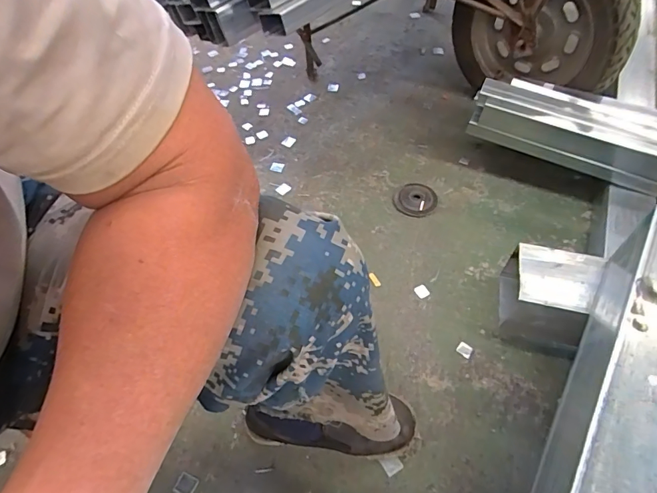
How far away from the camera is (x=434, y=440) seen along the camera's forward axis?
640 mm

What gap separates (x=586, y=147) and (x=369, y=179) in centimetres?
41.8

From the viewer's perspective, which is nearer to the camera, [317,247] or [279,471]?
[317,247]

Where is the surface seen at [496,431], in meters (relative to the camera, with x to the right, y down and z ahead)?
(0.251, 0.276, 0.644)

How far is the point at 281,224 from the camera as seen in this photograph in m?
0.285

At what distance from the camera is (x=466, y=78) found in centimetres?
109.0

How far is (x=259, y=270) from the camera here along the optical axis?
0.873 feet

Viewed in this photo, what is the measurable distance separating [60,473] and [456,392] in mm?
604

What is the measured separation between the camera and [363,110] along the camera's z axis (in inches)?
42.66

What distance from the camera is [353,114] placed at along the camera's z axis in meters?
1.082

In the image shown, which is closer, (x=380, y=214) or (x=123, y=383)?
(x=123, y=383)

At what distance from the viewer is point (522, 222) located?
2.833 ft

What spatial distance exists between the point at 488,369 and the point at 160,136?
65.2 cm

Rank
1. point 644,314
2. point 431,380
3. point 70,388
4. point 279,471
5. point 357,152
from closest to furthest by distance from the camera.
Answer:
1. point 70,388
2. point 644,314
3. point 279,471
4. point 431,380
5. point 357,152

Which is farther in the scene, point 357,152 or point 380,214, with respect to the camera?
point 357,152

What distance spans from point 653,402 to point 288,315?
35.0cm

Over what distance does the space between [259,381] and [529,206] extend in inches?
30.14

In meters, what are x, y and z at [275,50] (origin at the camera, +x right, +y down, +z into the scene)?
(-0.152, -0.565, 1.236)

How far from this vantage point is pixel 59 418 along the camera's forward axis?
192 millimetres

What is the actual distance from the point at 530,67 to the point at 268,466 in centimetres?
98.1

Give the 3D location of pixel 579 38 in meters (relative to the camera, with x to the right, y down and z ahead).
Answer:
(0.505, -0.417, 0.867)

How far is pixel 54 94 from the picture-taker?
6.67 inches

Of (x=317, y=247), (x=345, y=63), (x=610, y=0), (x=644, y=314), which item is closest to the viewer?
(x=317, y=247)
